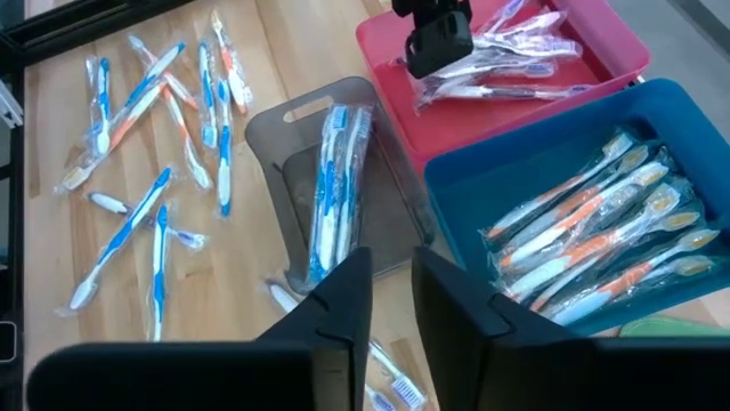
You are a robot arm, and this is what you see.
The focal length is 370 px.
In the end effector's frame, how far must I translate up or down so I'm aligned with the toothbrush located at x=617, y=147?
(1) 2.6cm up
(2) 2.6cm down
2
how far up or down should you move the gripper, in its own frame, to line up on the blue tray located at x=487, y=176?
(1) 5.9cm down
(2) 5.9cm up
1
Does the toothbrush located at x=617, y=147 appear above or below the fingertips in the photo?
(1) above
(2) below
1
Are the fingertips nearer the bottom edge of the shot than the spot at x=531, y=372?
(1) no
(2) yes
1
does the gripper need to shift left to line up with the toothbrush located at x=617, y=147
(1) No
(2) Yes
1
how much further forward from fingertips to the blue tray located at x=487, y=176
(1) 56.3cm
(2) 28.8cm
2
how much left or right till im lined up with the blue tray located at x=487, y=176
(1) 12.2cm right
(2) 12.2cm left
1
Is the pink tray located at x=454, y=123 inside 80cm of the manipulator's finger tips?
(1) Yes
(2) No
1
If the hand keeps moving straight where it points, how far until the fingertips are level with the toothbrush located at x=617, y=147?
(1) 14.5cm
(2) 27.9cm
2
